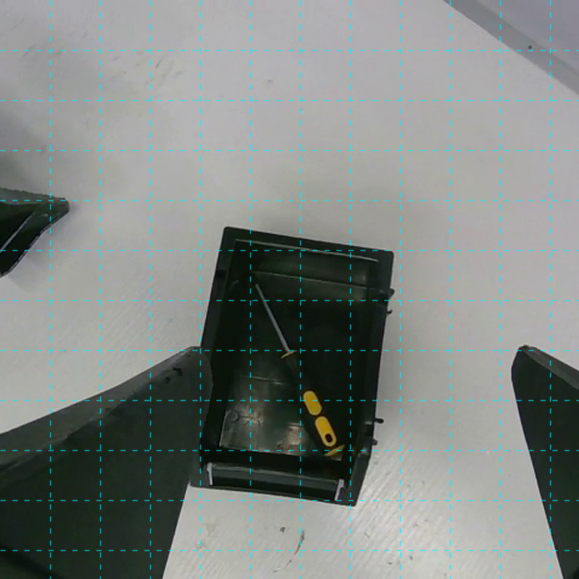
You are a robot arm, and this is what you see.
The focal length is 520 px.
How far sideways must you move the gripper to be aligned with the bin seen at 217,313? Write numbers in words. Left ten centimetres
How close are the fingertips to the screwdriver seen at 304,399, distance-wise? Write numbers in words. Twenty-six centimetres
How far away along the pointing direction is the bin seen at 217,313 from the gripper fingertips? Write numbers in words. Thirteen centimetres
